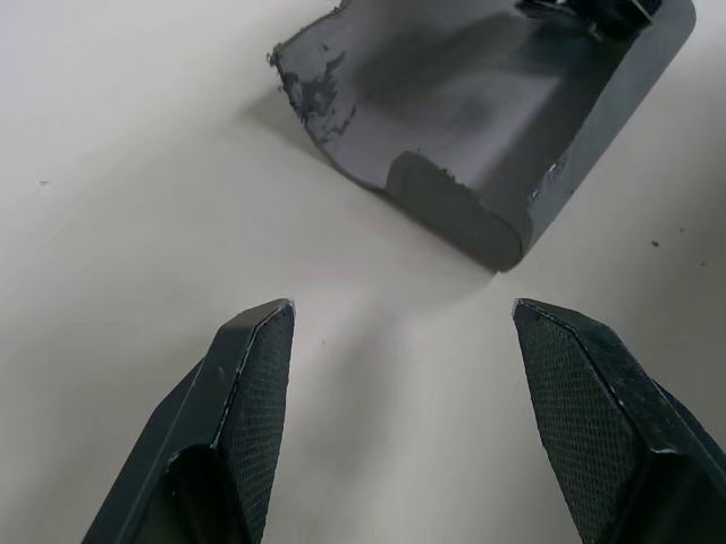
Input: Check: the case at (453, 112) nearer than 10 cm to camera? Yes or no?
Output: no
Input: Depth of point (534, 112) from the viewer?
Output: around 20.0 cm
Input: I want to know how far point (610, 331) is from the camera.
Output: around 7.6 cm
